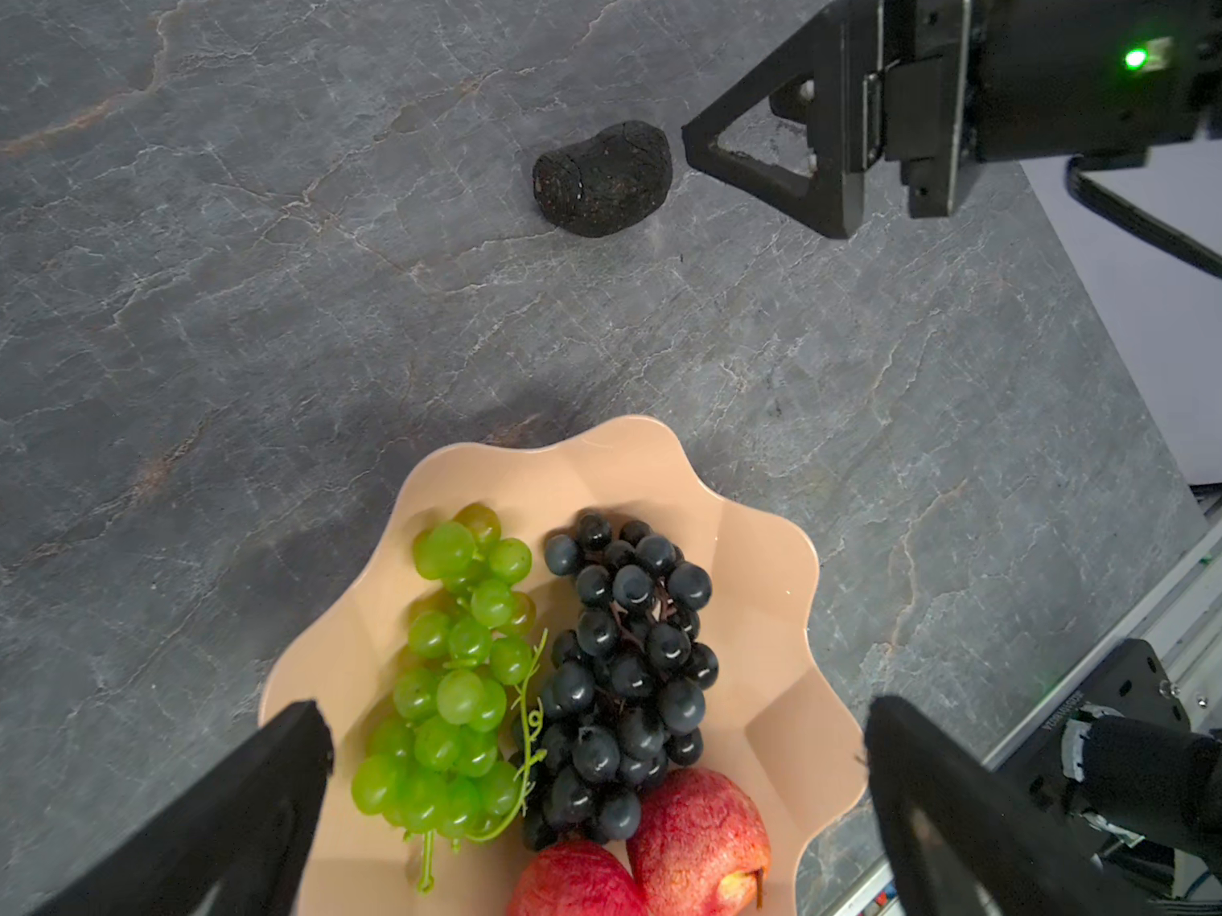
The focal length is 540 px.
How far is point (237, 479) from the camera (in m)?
0.262
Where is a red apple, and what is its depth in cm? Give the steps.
Position in the image: (701, 857)
Edge pixels: (627, 842), (768, 842)
Apparent size = 768 − 627 = 141 px
True size ≈ 5.8 cm
Depth = focal length × true size ÷ apparent size = 540 × 5.8 ÷ 141 = 22.2 cm
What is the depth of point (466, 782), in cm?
21.9
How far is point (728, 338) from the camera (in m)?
0.357
